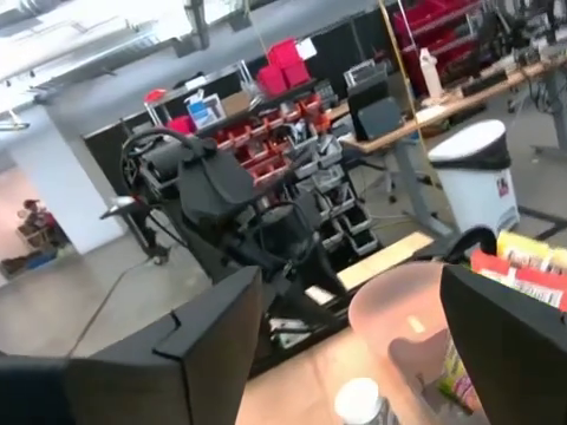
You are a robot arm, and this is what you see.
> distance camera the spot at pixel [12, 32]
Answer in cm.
374.5 cm.
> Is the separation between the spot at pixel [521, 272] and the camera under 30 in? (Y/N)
Y.
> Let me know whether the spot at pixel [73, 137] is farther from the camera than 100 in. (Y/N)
Y.
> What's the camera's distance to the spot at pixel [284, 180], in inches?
88.2 in.
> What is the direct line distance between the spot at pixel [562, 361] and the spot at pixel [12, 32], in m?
4.801 m.
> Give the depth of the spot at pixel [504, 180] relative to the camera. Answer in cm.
200.6 cm.
